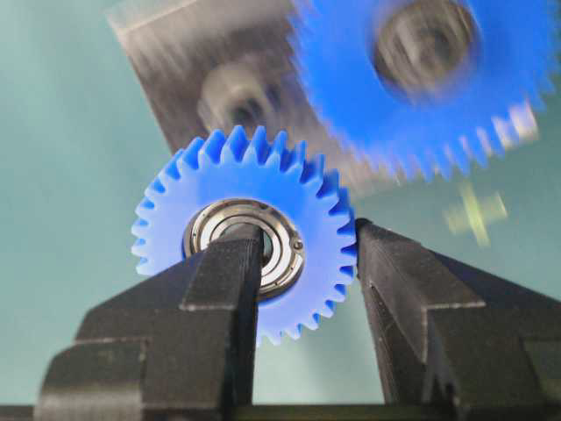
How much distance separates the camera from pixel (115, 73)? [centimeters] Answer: 26.7 centimetres from the camera.
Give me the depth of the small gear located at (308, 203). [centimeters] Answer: 15.8 centimetres from the camera.
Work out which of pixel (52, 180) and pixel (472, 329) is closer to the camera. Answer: Closer: pixel (472, 329)
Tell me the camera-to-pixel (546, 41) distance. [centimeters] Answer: 17.8 centimetres.
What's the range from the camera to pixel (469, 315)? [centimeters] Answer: Looks like 9.2 centimetres.
